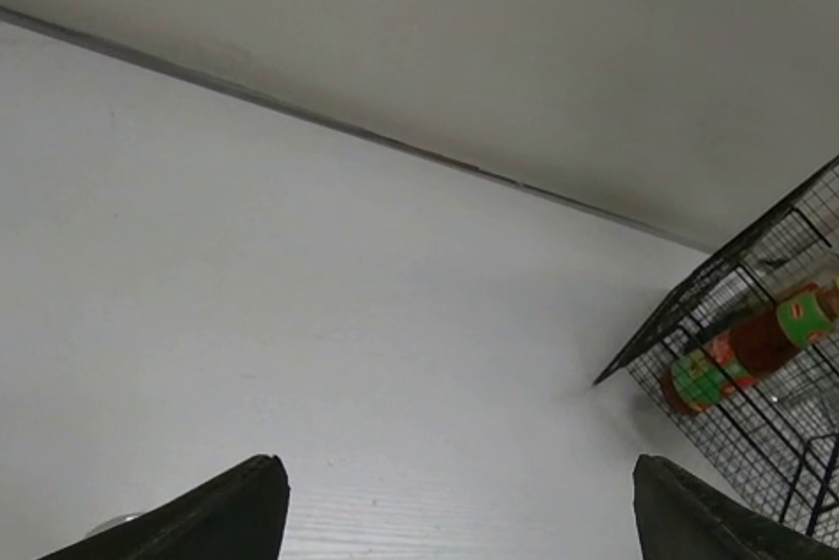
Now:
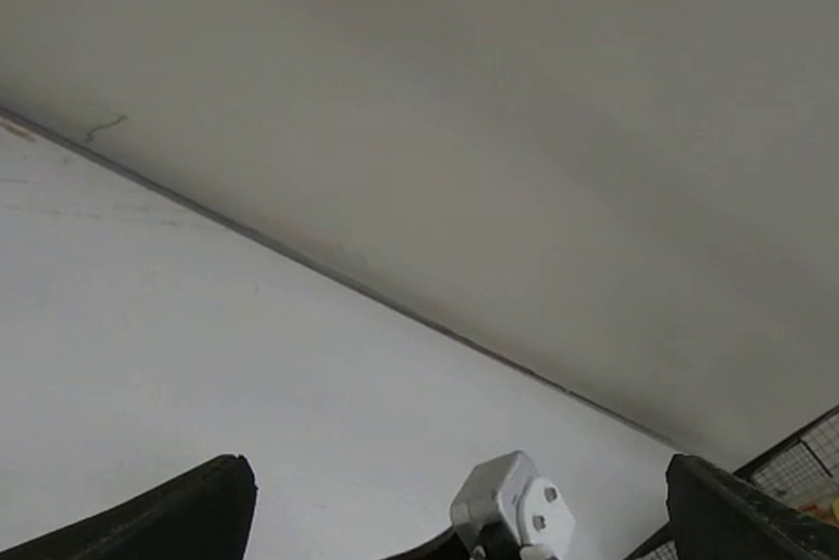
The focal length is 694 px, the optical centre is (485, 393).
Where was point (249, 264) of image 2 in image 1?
[96, 84]
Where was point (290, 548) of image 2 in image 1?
[222, 432]
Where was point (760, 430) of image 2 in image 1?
[740, 198]
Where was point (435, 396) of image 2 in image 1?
[366, 218]
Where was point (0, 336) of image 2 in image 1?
out of view
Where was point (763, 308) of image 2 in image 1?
[741, 49]
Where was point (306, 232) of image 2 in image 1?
[161, 29]
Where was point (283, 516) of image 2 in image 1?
[206, 397]
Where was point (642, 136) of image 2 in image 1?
out of view
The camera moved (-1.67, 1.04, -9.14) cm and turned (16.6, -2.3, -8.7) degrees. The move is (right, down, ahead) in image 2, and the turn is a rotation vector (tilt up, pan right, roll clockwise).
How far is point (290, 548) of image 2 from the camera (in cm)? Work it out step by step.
Match in image 1: (222, 432)
Lens distortion: small
With the camera's turn undone = (222, 432) rotated by (-16.6, 2.3, 8.7) degrees = (222, 599)
Parallax in x = 222 - 290 = -68 px
Pixels from centre = 222 - 485 = -263 px
Depth = (focal length × move right - pixels from centre × move ahead) / parallax = (694 × (-1.67) - (-263) × (-9.14)) / (-68) = (-1158.98 - 2403.82) / (-68) = -3562.8 / (-68) = 52.4 cm
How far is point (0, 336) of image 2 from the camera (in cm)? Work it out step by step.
Match in image 1: out of view, so can't triangulate
Depth by eye ≈ 49.1 cm
